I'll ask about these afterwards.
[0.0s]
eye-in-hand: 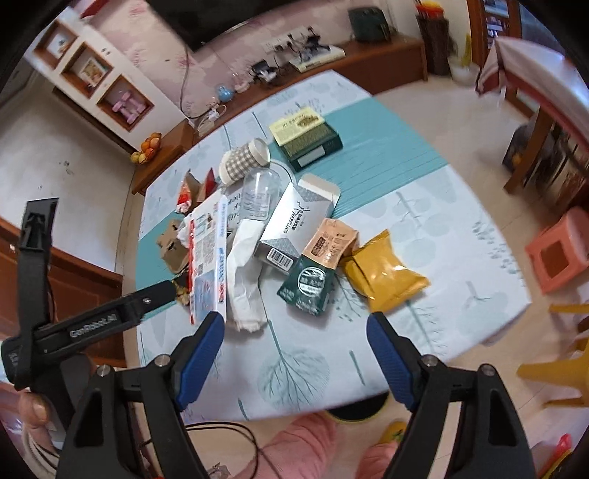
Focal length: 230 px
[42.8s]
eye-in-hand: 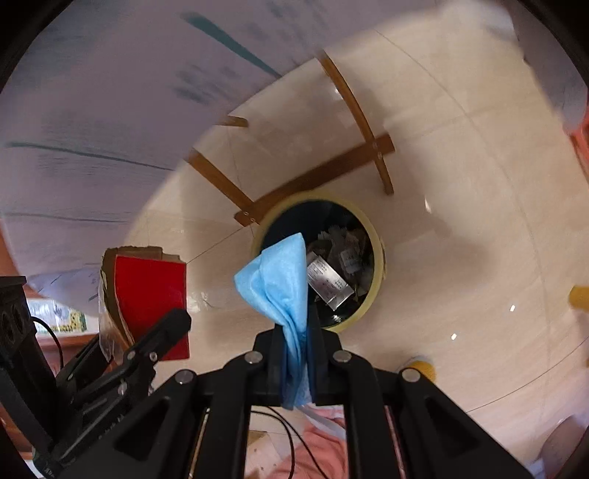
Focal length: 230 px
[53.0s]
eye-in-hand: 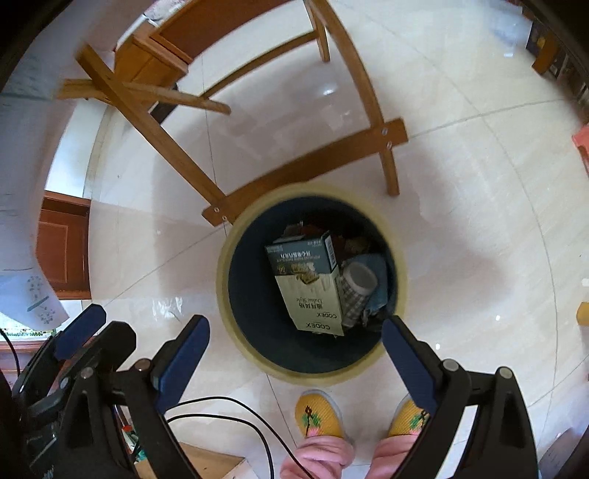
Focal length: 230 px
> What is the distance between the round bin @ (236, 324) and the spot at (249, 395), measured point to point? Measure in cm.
40.5
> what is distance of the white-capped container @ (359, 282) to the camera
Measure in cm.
29.6
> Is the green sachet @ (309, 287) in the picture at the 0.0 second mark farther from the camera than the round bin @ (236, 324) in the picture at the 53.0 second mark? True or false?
False
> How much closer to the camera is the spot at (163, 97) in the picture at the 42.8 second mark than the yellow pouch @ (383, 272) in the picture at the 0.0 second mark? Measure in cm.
13.1
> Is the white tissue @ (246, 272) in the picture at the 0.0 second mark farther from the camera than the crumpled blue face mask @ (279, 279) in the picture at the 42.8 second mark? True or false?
True
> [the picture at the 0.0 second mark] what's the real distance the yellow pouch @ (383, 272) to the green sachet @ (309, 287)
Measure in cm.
7.9
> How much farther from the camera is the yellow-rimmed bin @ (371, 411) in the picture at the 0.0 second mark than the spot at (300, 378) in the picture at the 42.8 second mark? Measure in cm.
44.5
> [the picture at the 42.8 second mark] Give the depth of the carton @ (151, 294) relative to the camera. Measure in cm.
13.3
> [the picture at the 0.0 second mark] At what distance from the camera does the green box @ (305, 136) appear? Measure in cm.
33.0
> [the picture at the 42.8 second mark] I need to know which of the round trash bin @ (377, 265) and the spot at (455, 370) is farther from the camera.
spot at (455, 370)
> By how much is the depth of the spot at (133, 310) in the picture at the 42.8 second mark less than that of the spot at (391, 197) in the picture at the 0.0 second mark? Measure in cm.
14.6
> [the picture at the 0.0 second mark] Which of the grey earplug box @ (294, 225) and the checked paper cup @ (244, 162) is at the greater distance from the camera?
checked paper cup
